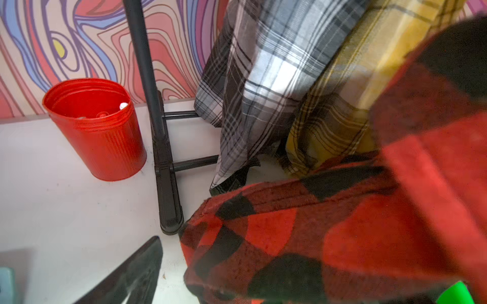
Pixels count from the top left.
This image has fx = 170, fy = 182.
the red cup distance along gripper axis - 18 cm
lateral correction for the red cup - 22 cm left
